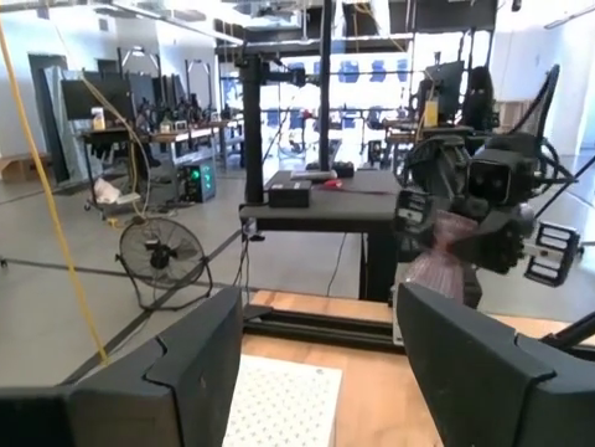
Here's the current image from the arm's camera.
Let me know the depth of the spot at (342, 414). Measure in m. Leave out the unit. 0.577
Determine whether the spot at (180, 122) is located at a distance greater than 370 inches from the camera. nope
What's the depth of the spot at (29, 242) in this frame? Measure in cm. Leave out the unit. 358.7
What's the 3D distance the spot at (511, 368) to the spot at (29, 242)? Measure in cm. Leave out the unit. 433.8
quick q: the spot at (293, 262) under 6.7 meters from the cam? yep
